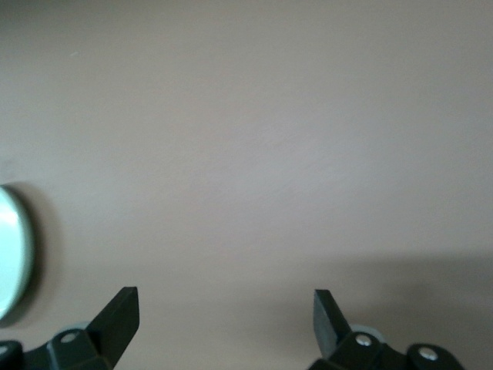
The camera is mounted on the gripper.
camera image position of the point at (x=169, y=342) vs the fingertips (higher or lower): lower
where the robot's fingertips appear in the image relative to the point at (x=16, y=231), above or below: below
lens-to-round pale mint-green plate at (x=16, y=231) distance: 15 inches
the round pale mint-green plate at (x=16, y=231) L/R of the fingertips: left
